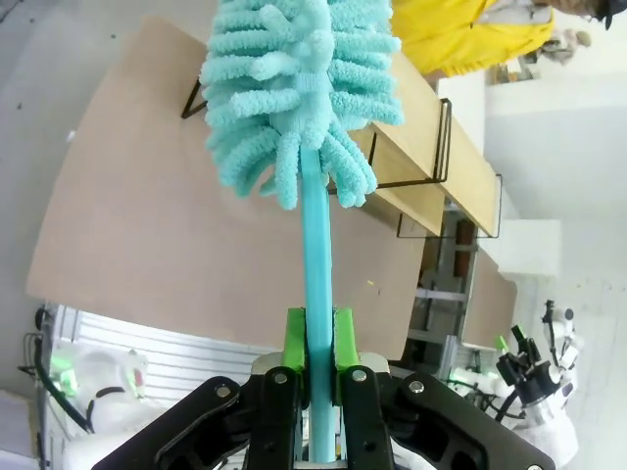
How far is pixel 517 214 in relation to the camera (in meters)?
2.845

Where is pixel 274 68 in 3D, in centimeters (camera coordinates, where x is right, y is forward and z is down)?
(-1.2, 10.0, -5.3)

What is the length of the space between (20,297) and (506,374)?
1.537 m

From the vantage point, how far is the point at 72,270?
0.525 metres

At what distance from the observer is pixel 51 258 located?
49.6 cm

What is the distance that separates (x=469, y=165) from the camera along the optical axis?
0.824 meters

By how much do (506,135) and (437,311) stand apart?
1916 mm

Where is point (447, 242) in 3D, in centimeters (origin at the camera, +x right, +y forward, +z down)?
(132.0, 339.0, 1.9)

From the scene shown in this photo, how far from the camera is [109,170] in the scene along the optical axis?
1.860 ft

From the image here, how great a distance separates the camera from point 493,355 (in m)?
2.487

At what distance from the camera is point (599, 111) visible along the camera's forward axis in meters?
1.526

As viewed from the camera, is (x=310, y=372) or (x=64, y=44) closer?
(x=310, y=372)

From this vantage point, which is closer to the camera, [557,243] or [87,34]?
[87,34]

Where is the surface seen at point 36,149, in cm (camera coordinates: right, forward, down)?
(-106.1, 102.9, -34.8)

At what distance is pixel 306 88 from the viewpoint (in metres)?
0.106

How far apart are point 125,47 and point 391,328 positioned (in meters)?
1.136

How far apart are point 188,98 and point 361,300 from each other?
2.443 ft

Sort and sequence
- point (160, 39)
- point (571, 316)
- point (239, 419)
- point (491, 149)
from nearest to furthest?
point (239, 419)
point (160, 39)
point (571, 316)
point (491, 149)

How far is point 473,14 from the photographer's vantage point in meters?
0.815

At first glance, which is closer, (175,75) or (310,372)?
(310,372)

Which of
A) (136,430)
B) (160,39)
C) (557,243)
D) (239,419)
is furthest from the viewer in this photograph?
(557,243)

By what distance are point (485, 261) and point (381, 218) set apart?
131.7 centimetres

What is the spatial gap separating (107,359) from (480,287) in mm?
2039
